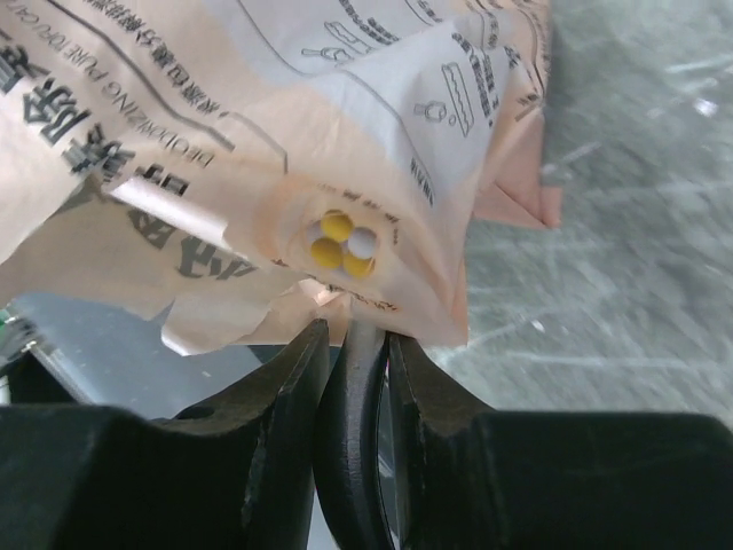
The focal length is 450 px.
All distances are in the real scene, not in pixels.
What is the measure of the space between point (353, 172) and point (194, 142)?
0.116 feet

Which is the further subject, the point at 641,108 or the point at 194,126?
the point at 641,108

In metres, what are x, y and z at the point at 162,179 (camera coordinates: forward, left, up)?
(0.095, 0.045, 0.020)

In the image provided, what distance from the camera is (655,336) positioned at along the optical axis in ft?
0.82

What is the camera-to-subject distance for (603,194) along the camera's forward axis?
22.8 centimetres

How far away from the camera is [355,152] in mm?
104

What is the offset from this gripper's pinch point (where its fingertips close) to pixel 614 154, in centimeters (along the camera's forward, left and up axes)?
(6.8, -12.2, 7.6)

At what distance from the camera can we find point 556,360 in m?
0.29

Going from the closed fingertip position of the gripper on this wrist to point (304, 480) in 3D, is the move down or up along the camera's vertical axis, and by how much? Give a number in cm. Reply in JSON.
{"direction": "down", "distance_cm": 2.8}

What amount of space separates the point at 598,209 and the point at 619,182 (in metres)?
0.02

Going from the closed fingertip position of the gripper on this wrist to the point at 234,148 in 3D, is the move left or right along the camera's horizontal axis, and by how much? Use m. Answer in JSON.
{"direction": "left", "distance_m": 0.026}

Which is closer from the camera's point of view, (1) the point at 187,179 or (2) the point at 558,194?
(1) the point at 187,179

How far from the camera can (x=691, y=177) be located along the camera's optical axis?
0.21m

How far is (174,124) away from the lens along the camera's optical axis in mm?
100

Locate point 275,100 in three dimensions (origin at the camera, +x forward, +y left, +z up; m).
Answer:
(0.104, 0.023, 0.040)

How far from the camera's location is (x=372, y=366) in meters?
0.12

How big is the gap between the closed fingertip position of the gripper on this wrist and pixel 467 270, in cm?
15.0

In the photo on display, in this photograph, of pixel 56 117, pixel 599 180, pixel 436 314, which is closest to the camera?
pixel 56 117

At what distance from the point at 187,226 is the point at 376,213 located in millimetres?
42

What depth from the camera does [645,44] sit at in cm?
19.1

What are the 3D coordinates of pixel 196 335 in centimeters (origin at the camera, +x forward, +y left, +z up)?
(14.0, 5.6, -2.0)

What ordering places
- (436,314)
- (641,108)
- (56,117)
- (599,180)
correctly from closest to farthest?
(56,117), (436,314), (641,108), (599,180)

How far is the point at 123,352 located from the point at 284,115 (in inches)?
21.46

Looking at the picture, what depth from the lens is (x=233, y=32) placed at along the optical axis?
0.364 ft

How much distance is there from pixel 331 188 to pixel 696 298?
0.22 metres

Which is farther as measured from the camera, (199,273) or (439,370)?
(199,273)

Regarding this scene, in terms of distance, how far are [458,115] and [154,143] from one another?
0.247ft
